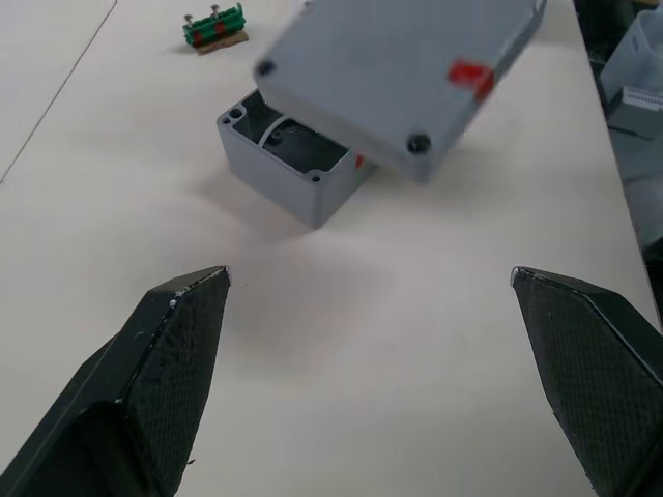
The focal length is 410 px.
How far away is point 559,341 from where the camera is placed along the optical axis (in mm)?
81

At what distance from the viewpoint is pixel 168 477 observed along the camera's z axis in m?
0.066

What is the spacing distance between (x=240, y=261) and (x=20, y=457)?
0.587 feet

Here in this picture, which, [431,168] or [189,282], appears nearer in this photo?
[189,282]

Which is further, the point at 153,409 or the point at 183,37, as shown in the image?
the point at 183,37

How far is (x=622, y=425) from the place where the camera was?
0.206 ft

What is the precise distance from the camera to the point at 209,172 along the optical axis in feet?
0.851

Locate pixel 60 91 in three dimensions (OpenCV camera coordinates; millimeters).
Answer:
(-199, -114, 293)

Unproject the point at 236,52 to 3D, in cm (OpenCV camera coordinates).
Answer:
(-7.5, -15.3, 31.5)

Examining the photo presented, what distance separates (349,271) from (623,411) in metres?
0.171

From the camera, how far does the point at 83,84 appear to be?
29.7 centimetres

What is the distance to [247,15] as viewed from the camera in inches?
13.27

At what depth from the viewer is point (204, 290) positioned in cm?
8.4

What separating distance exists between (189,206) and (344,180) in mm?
97

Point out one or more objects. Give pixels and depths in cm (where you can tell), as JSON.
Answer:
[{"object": "deeper square grey plastic box", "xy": [292, 157]}, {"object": "small green-and-brown block", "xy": [214, 27], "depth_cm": 30.9}]

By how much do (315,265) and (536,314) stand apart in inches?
5.90

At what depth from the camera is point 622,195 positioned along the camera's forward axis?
26.6 centimetres

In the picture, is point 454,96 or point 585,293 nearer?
point 585,293
